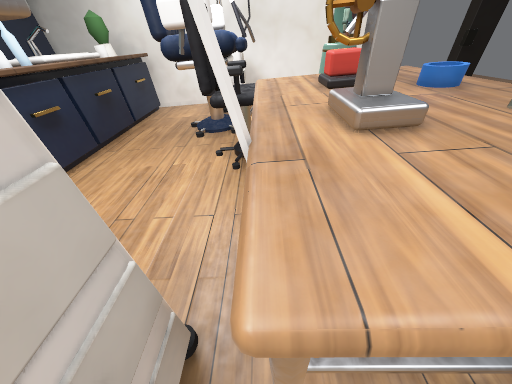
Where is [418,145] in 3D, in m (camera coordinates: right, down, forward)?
(0.242, -0.069, 0.296)

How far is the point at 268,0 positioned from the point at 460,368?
4234 millimetres

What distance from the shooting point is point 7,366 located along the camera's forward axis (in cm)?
22.3

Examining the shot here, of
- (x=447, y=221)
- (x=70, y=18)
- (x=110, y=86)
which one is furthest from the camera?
(x=70, y=18)

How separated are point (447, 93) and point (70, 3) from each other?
5052 millimetres

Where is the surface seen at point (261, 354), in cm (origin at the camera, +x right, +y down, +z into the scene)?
(0.4, 10.5, 12.8)

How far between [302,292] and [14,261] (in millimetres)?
332

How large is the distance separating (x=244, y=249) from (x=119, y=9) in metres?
4.689

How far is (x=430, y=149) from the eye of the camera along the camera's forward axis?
0.284m

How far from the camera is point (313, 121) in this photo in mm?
416

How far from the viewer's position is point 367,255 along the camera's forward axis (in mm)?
159

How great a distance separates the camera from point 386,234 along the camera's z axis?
0.570ft

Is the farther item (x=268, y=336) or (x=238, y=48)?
(x=238, y=48)

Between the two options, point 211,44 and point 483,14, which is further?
point 483,14

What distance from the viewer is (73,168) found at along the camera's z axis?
2.091 m

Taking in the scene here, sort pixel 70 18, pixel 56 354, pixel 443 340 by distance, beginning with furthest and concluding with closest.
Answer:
1. pixel 70 18
2. pixel 56 354
3. pixel 443 340

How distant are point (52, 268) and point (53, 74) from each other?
2.693 meters

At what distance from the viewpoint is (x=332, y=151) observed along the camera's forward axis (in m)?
0.304

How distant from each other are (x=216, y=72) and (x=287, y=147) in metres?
0.157

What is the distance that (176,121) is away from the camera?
3.136m

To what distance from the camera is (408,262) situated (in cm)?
15.2

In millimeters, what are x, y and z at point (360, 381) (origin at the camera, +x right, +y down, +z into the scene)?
(339, 615, 643)

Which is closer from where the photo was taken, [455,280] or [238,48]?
[455,280]
